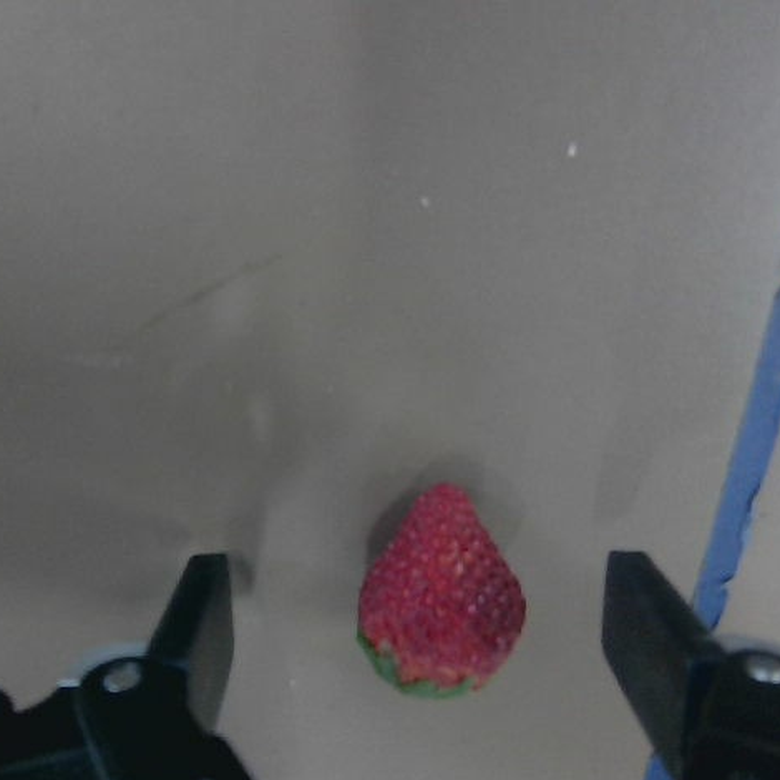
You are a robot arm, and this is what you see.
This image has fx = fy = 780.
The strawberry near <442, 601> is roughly 2.9 centimeters across.
